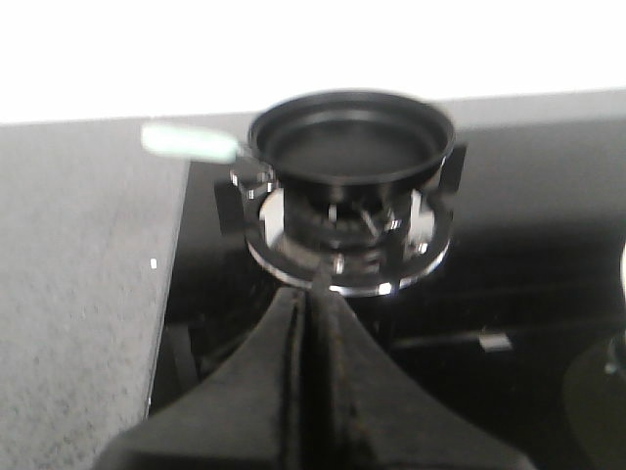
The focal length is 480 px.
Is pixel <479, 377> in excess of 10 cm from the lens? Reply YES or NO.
YES.
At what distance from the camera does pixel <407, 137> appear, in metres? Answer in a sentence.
From where the picture was taken, pixel <407, 137> is about 0.423 m away.
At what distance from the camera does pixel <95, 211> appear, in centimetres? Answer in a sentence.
Looking through the camera, pixel <95, 211> is about 45.6 cm away.
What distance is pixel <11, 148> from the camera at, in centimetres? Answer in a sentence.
The distance between the lens and pixel <11, 148> is 55.9 cm.
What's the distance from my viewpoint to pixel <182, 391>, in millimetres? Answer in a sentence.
Along the camera's viewing axis, pixel <182, 391> is 294 mm out.
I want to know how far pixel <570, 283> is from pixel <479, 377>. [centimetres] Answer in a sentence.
The actual distance between pixel <570, 283> and pixel <479, 377> is close to 12.3 cm.
